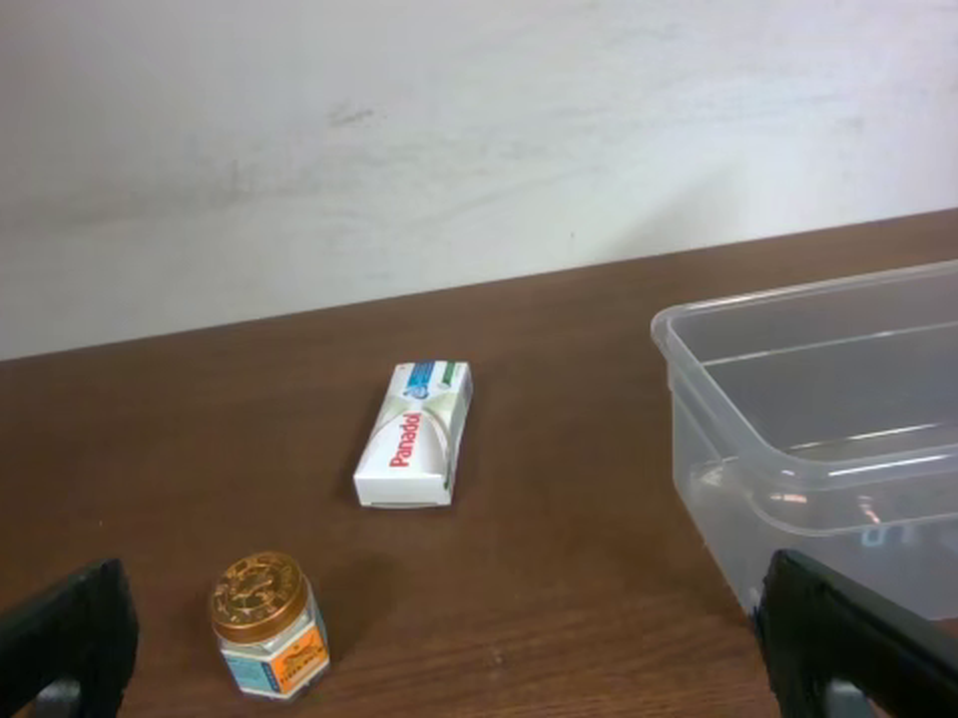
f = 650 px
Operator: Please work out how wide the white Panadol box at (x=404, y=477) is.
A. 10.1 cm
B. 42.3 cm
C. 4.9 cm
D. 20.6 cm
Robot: C
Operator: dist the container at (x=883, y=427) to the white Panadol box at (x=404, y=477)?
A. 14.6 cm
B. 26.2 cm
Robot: B
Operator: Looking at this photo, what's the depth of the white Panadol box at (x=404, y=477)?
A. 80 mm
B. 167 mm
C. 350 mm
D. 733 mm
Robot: C
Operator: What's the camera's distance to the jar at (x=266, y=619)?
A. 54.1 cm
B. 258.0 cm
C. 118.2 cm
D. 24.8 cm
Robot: D
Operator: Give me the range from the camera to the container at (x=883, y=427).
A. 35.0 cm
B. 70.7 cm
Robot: A
